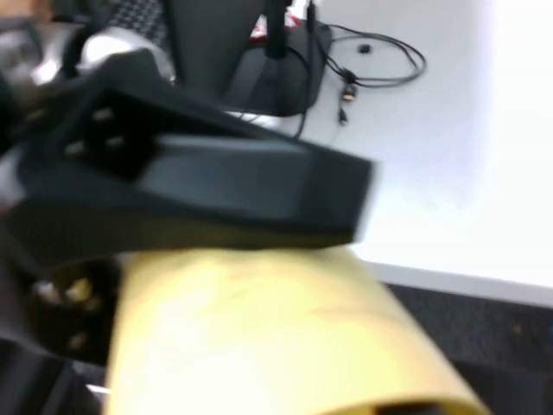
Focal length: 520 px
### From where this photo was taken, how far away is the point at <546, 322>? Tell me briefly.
Close to 117.5cm.

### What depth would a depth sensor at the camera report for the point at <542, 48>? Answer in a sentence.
That's 69.0cm.

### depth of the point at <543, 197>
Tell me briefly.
About 52.1cm from the camera.

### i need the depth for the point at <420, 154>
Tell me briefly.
Approximately 57.7cm.

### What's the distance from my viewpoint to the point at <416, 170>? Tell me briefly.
Maybe 56.1cm.

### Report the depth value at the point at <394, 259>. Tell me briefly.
Around 48.7cm.

